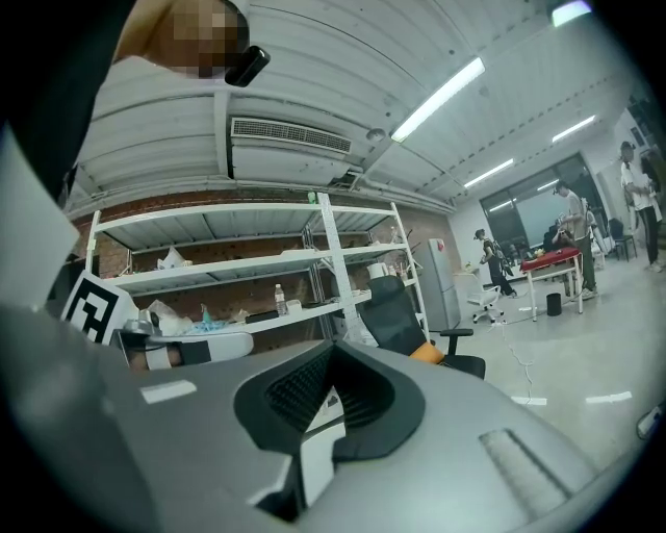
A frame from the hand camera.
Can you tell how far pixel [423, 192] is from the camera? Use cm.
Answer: Around 306.2 cm.
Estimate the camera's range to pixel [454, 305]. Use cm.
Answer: Around 202.6 cm.
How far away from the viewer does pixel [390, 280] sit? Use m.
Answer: Around 1.080 m.
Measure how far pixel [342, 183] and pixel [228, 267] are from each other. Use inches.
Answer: Around 77.7 in.
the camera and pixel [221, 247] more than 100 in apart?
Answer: Nope.
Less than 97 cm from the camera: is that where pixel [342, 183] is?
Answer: Nope.
